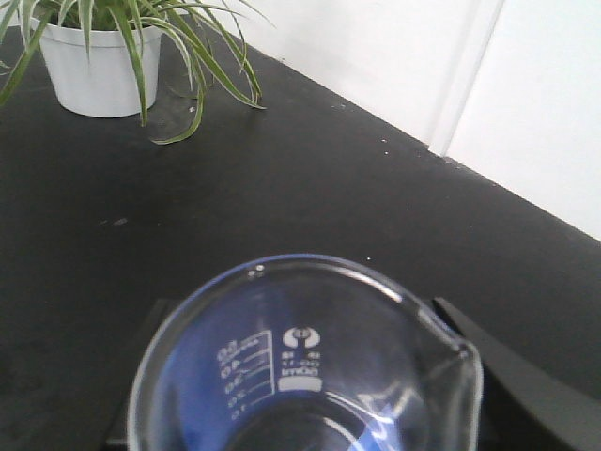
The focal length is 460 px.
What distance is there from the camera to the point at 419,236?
1.895 ft

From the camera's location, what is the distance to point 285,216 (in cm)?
56.9

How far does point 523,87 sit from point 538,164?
0.108 m

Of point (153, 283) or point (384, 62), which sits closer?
point (153, 283)

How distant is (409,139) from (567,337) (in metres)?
0.404

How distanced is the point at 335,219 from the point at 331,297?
46.8 cm

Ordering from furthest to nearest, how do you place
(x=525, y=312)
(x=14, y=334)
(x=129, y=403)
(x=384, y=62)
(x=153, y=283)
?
(x=384, y=62) > (x=525, y=312) > (x=153, y=283) > (x=14, y=334) > (x=129, y=403)

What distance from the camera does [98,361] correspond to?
381mm

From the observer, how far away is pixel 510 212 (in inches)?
25.57

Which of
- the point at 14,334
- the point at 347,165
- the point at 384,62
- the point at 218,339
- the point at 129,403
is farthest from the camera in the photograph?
the point at 384,62

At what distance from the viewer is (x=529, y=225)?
0.631 meters

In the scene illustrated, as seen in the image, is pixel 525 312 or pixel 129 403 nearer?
pixel 129 403

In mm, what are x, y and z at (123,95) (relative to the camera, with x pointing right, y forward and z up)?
(-255, 675, 168)

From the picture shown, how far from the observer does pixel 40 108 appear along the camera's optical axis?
2.269 feet

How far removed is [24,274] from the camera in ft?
1.448

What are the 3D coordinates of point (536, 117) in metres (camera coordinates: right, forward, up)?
(0.318, 0.637, 0.127)

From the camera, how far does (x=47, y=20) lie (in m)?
0.576

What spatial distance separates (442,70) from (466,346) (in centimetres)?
69.5

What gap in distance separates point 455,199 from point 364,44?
1.094 feet

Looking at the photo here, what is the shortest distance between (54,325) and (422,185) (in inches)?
19.22

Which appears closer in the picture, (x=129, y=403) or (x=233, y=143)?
(x=129, y=403)

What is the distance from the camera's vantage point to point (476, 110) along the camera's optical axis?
69.8 cm

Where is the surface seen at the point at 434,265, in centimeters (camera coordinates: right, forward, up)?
(15.3, 53.8, -6.1)
